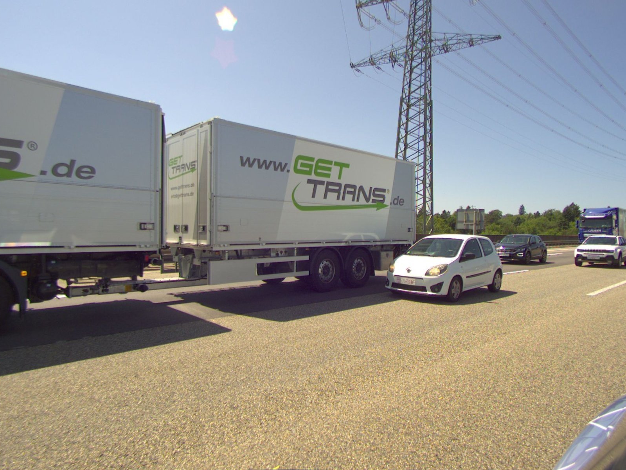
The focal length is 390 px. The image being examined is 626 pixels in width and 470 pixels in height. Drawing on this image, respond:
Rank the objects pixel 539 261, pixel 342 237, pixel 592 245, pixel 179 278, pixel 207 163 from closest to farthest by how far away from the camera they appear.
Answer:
pixel 207 163
pixel 179 278
pixel 342 237
pixel 592 245
pixel 539 261

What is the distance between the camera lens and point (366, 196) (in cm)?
1082

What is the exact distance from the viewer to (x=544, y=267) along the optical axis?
60.0ft

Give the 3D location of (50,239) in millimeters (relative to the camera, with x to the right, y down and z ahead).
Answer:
(-4001, 58, 5685)

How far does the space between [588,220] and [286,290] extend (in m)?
37.3

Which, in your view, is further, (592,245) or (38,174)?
(592,245)

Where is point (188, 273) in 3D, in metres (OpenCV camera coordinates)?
(-2.72, 0.80, 8.37)

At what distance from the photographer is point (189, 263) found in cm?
837

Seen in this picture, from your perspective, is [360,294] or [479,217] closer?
[360,294]

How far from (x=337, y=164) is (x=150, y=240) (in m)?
5.13

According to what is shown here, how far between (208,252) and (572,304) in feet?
25.8

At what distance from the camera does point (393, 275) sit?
9345 mm

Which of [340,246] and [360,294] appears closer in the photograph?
[360,294]

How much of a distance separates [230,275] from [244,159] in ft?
8.74

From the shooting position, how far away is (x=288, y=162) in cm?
880

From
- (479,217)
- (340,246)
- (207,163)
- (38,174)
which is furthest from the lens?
(479,217)

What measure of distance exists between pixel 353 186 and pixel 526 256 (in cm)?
1396

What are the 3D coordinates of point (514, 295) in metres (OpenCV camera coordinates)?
(4.89, 1.41, 9.76)

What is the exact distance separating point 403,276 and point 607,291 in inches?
236

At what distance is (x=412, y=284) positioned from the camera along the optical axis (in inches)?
352

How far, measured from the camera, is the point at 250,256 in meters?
8.75

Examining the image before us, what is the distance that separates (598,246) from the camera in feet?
63.9

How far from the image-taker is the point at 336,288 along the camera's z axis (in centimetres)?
1033
